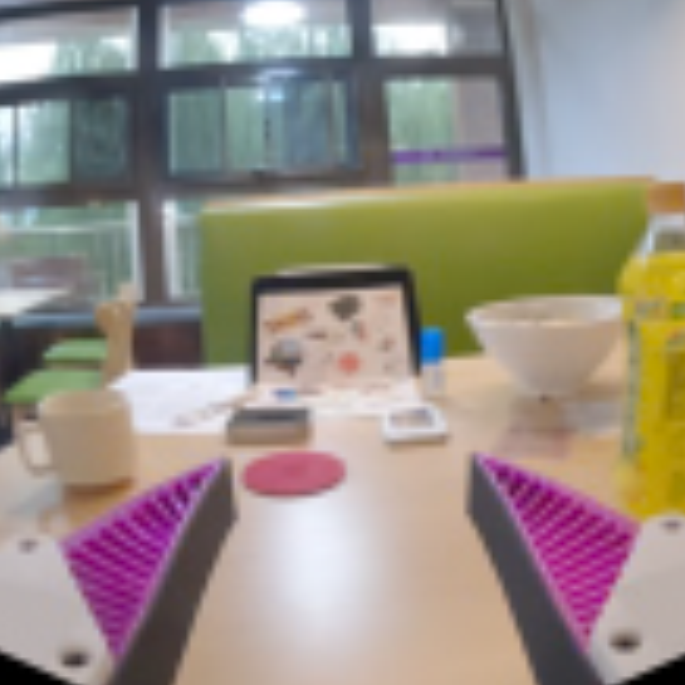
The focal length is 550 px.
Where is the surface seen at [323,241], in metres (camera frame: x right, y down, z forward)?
(-0.045, -0.234, 1.275)

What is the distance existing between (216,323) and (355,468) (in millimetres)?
905

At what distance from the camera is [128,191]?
102.37 inches

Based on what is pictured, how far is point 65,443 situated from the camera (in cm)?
41.0

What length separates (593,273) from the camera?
1310mm

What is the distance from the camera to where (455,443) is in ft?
1.673

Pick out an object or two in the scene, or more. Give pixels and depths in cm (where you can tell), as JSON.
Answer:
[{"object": "bottle", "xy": [675, 355], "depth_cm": 27.9}, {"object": "tablet", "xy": [336, 329], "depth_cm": 80.2}, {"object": "green cup", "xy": [72, 411]}, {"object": "bowl", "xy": [549, 348], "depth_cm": 53.7}, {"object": "red coaster", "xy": [292, 474], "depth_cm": 46.5}]

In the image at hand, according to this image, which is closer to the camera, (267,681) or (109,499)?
(267,681)

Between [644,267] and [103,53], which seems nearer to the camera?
[644,267]

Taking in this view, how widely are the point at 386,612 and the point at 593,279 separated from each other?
1247 millimetres

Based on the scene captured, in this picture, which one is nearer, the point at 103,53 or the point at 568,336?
the point at 568,336

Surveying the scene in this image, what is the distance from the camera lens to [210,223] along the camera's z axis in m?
1.273

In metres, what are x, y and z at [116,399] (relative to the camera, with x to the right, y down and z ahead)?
(-0.199, 0.056, 0.459)

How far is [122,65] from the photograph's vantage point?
243.2 cm

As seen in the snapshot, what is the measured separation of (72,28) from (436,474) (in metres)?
2.992

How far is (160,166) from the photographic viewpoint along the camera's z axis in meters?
2.589

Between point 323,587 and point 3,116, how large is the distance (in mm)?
3089

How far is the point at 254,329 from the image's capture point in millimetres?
807
